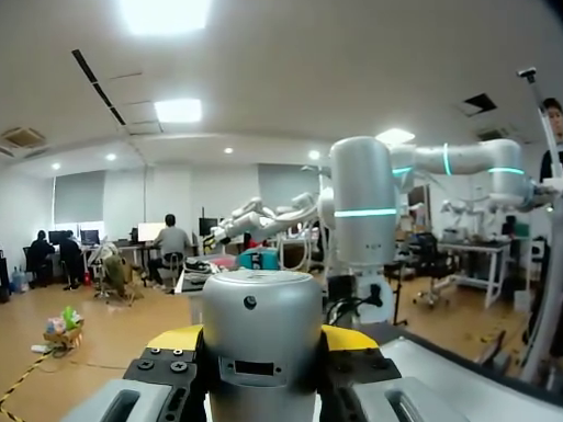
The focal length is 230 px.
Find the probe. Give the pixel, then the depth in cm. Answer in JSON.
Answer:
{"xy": [263, 320], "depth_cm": 7.0}

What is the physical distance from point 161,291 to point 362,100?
4272mm

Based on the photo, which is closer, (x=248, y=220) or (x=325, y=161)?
(x=248, y=220)

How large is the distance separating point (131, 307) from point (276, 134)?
361.2cm

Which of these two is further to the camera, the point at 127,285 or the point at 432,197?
the point at 432,197

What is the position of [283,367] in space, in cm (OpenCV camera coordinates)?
(0.2, 5.5, 6.8)

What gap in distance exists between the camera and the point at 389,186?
31.4 centimetres

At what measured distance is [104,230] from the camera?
150.01 inches

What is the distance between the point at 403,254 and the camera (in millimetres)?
2080

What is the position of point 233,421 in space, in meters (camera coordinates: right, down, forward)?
(-0.018, 0.085, 0.063)

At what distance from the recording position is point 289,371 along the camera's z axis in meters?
0.068

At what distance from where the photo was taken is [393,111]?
2911 mm

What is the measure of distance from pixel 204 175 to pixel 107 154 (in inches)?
81.09

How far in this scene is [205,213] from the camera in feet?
14.491

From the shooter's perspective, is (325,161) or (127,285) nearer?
(127,285)

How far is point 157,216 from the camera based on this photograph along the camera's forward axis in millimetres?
4186

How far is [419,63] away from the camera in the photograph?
171.1cm

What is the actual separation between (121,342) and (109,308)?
1.155 m
